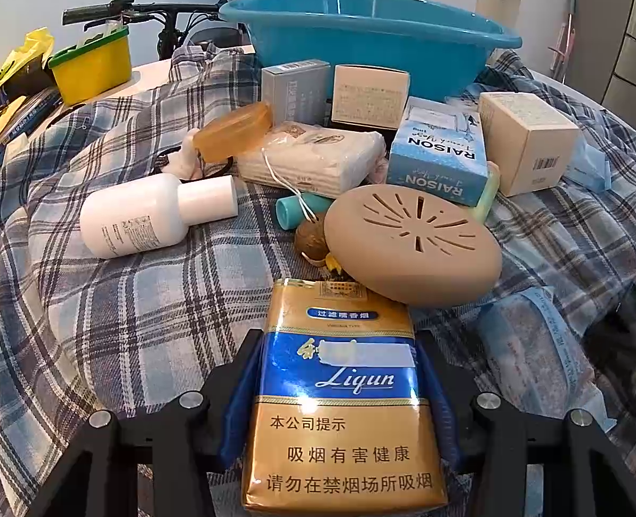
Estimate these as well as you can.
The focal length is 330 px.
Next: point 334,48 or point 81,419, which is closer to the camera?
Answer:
point 81,419
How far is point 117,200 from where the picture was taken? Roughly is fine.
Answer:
approx. 15 centimetres
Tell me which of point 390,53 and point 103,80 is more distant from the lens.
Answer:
point 103,80
